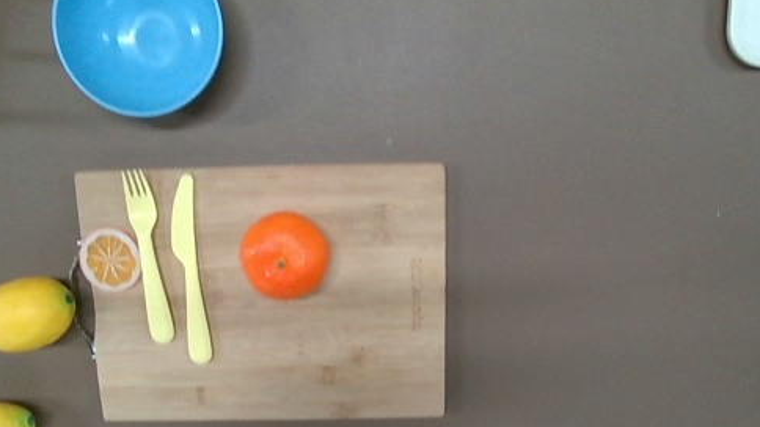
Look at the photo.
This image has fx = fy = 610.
A slot cut to match the width of the cutting board at (355, 349) is used for the orange at (283, 250). Is the slot too wide or too narrow for it?

too wide

When grasped by the same hand, would the cutting board at (355, 349) stick out further from the fingers than the orange at (283, 250)?

yes

